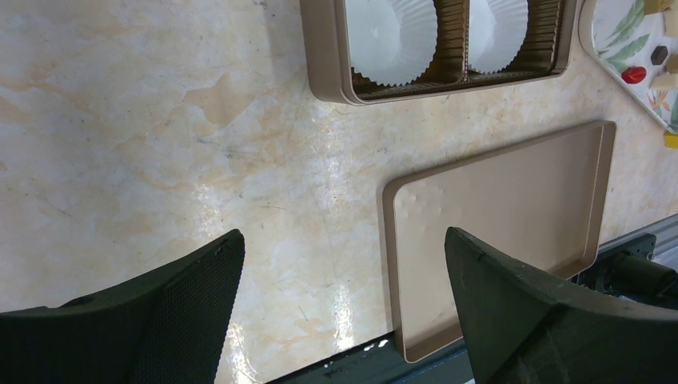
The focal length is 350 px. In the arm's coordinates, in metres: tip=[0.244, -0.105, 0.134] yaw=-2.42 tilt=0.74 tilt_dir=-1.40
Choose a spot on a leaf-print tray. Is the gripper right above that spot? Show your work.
Leaf-print tray: pixel (620, 35)
Spot straight below the gripper: (272, 180)
Error right in the image ≈ 0.391 m
Error up in the image ≈ 0.131 m
Image right, in the arm's axes = (cos(yaw), sin(yaw)) = (cos(-2.42), sin(-2.42)) = (-0.751, -0.661)
Image up, in the arm's axes = (-sin(yaw), cos(yaw)) = (0.661, -0.751)
Move = error right * image right + error up * image up = 0.391 * (-0.751, -0.661) + 0.131 * (0.661, -0.751) = (-0.207, -0.357) m
New position = tip + move = (0.244, -0.105) + (-0.207, -0.357) = (0.037, -0.462) m
Distance to move = sqrt((-0.207)^2 + (-0.357)^2) = 0.413 m
Lined up (within 0.02 m)? 0.413 >= 0.02, so no
